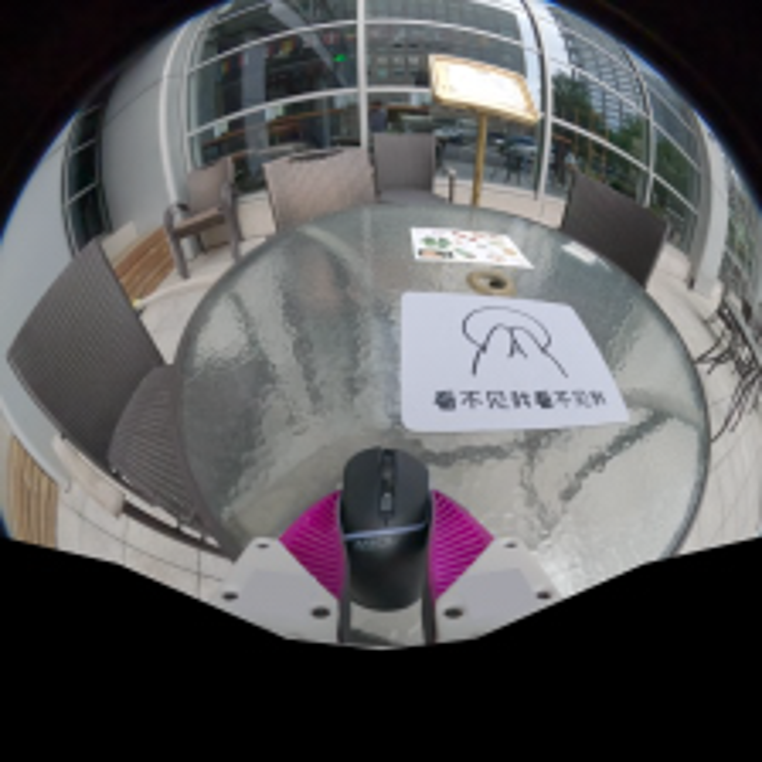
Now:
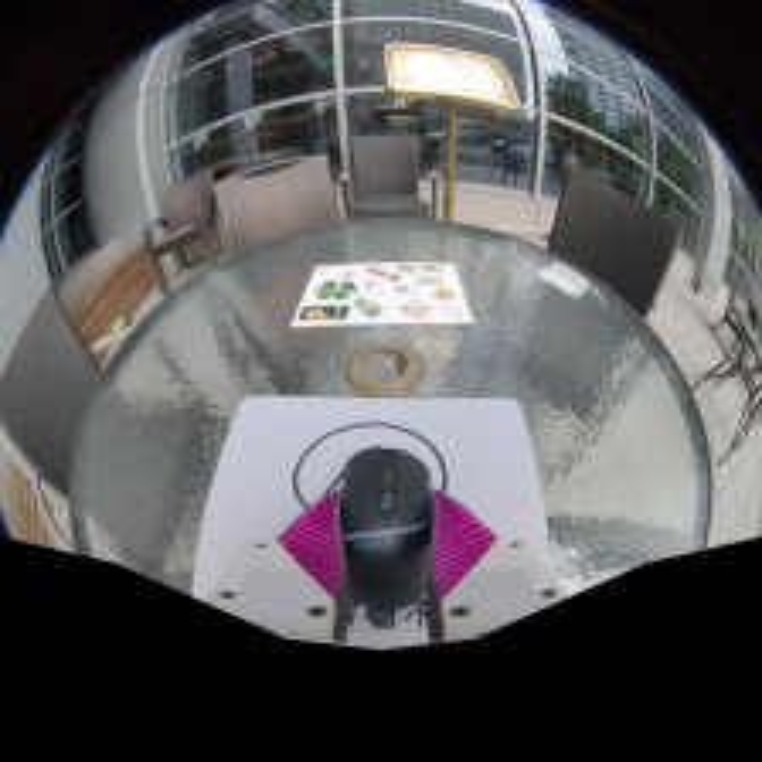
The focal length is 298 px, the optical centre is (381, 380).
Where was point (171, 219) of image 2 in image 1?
[191, 204]
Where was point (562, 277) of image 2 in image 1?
[580, 253]
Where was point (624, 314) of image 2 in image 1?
[624, 279]
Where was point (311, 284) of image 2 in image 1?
[414, 238]
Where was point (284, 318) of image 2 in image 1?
[406, 256]
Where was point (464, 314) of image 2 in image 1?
[527, 265]
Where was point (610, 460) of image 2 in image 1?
[629, 346]
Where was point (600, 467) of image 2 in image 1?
[624, 348]
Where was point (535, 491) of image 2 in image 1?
[595, 350]
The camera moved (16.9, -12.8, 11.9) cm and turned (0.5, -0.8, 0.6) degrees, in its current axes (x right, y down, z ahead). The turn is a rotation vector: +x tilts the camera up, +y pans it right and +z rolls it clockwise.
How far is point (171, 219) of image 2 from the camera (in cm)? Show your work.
Same point in image 1: (191, 204)
Lens distortion: too large to triangulate
Estimated depth ≈ 197.9 cm
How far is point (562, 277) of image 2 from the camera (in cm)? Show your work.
Same point in image 1: (580, 253)
Lens distortion: too large to triangulate
Estimated depth ≈ 42.9 cm
